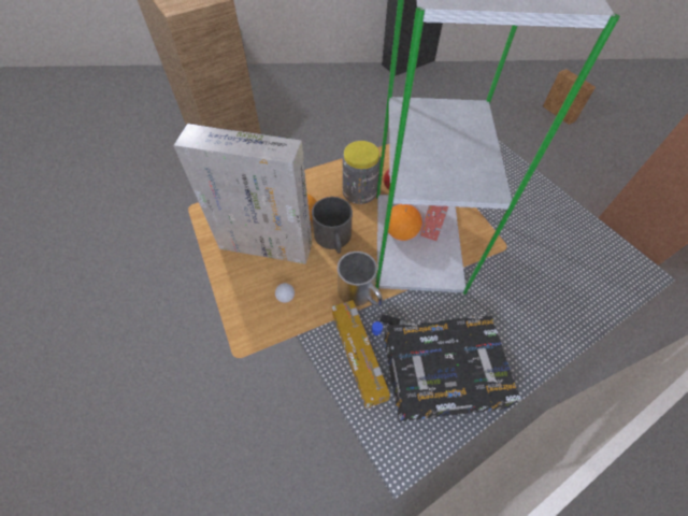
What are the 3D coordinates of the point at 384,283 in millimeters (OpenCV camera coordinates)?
(86, 54, 846)

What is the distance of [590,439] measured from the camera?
2.174 feet

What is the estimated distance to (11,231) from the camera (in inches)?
78.51

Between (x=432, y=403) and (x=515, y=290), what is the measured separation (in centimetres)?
33.9

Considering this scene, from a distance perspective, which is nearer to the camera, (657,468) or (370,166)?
(370,166)

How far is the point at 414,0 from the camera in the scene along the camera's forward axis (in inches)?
94.20

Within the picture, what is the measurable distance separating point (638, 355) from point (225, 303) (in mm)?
1726

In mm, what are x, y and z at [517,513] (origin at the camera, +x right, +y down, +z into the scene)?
(248, 364, 566)

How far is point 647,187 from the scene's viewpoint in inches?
70.14

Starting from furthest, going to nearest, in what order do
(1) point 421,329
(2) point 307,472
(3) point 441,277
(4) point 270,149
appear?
(2) point 307,472 → (3) point 441,277 → (1) point 421,329 → (4) point 270,149

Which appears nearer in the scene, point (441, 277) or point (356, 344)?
point (356, 344)

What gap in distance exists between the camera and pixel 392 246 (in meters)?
0.90

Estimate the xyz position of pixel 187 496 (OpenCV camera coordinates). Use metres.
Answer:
(-0.540, 0.822, 1.372)

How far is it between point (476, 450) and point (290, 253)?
43.78 inches

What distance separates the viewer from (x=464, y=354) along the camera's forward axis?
2.326ft

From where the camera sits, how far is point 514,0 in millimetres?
399

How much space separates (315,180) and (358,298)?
378mm

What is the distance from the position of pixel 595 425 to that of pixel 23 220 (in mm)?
2523

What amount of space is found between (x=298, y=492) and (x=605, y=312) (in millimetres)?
1138

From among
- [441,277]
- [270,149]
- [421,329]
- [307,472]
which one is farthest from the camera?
[307,472]

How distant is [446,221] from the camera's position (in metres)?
0.94

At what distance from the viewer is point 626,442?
57.6 cm

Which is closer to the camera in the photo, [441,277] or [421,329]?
[421,329]
